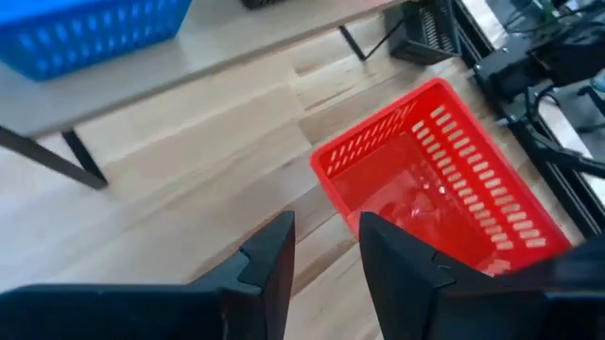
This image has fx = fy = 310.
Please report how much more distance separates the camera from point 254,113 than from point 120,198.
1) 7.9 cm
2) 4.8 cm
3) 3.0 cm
1
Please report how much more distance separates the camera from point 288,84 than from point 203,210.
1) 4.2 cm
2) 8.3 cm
2
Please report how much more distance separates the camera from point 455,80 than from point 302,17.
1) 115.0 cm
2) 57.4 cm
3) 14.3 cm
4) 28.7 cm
4
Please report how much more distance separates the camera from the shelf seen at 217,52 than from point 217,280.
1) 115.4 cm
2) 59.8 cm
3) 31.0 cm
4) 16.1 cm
4
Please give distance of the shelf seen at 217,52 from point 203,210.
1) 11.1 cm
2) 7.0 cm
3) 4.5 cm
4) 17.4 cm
4
